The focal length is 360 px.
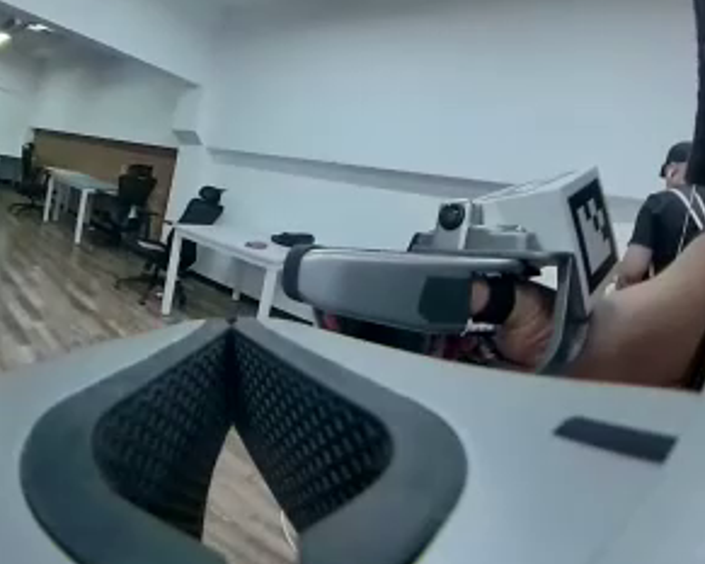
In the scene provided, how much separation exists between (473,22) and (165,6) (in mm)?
2821

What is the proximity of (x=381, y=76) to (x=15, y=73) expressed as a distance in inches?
237.34

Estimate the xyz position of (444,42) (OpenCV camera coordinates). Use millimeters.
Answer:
(829, -1740, 2452)

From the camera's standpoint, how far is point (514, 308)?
176 mm

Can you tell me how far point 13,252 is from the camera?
2.582m

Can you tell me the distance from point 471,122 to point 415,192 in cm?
66.0

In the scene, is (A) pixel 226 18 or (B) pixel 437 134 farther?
(A) pixel 226 18

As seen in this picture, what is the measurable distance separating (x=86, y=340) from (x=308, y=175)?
219.1 centimetres

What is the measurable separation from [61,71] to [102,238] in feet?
10.979

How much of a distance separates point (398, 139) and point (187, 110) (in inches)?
90.69

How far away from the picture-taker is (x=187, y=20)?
8.783 feet

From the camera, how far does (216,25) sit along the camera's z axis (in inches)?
119.46

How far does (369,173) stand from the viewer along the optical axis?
2914mm

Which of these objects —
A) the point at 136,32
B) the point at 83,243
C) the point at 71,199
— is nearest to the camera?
the point at 136,32

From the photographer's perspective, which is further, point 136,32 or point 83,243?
point 83,243

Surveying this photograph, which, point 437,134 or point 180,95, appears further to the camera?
point 180,95

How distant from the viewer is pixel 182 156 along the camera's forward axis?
11.689 feet

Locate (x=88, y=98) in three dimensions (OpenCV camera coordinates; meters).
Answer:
(-4.031, -2.647, 4.040)

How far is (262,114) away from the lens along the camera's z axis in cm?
309.5

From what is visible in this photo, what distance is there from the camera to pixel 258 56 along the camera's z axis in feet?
9.865

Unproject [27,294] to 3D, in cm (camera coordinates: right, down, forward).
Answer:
(-234.0, 30.1, 209.5)

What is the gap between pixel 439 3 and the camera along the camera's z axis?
2.388m

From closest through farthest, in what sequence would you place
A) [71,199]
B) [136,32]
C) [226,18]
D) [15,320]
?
[15,320], [136,32], [226,18], [71,199]
